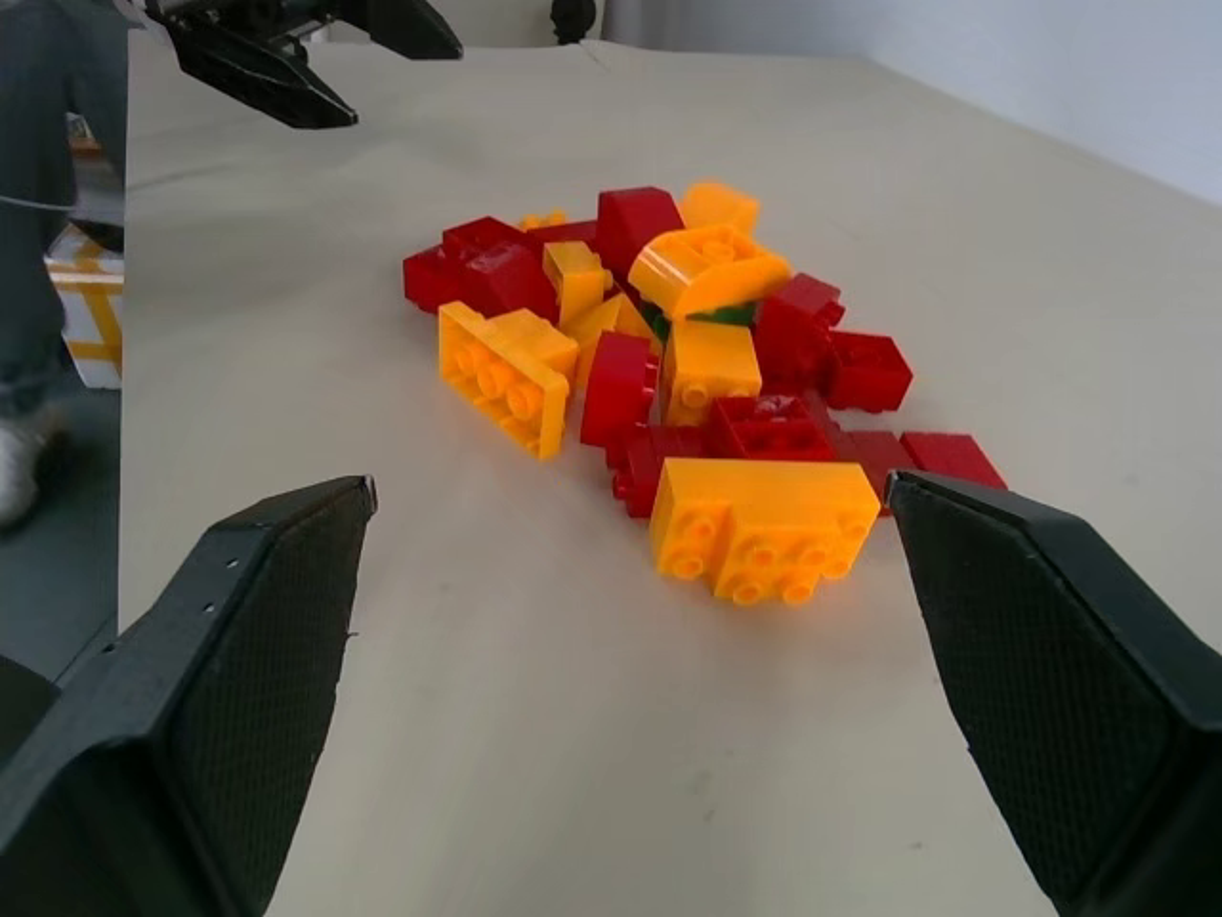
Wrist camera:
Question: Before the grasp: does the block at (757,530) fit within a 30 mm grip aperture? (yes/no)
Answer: No

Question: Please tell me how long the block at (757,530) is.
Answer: 63 mm

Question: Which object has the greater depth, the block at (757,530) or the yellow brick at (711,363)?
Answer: The yellow brick

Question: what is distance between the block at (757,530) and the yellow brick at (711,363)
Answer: 82 mm

